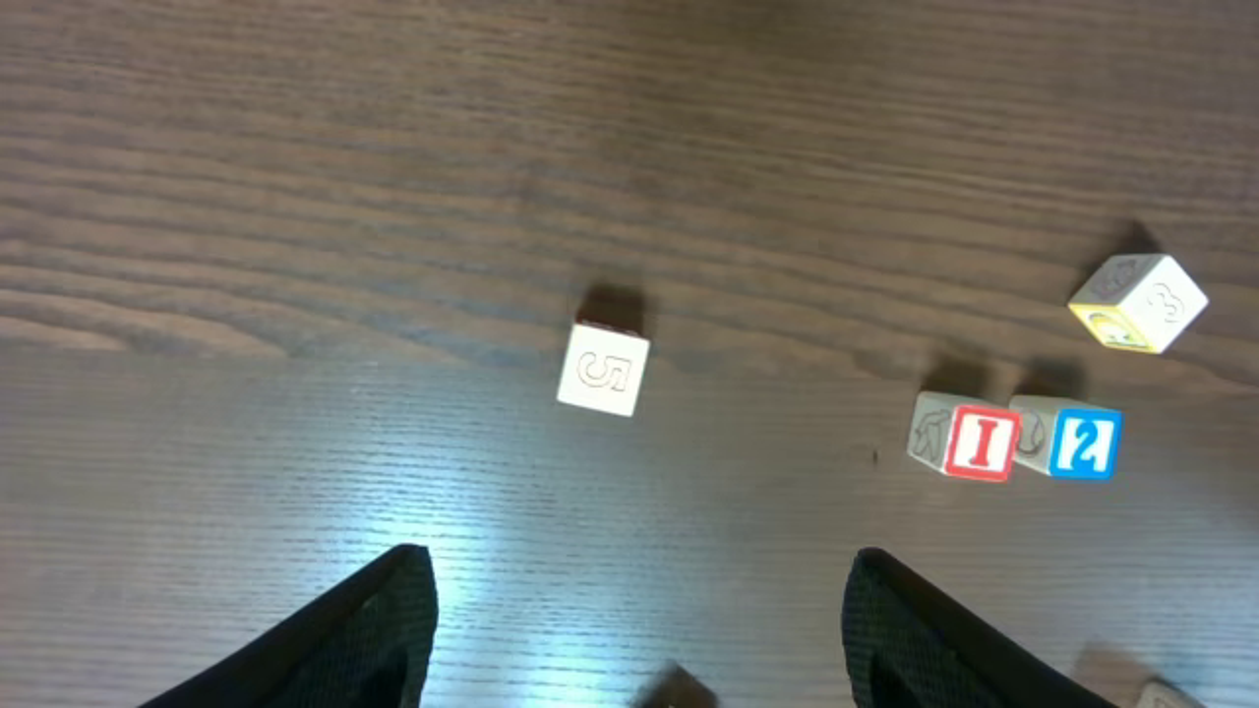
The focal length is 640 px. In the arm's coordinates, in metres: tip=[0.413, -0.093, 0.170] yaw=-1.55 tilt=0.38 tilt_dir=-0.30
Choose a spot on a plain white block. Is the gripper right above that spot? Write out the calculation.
Plain white block: at (604, 360)
Going straight down, the gripper lands at: (583, 404)
Error right in the image ≈ 0.008 m
Error up in the image ≈ 0.017 m
Image right, in the arm's axes = (cos(yaw), sin(yaw)) = (cos(-1.55), sin(-1.55)) = (0.021, -1.000)
Image up, in the arm's axes = (-sin(yaw), cos(yaw)) = (1.000, 0.021)
Move = error right × image right + error up × image up = 0.008 × (0.021, -1.000) + 0.017 × (1.000, 0.021) = (0.017, -0.008) m
Target = tip + move = (0.413, -0.093) + (0.017, -0.008) = (0.430, -0.101) m
Distance to move = √(0.017² + (-0.008)²) = 0.019 m
Lined up (within 0.02 m)? 0.019 < 0.02, so yes
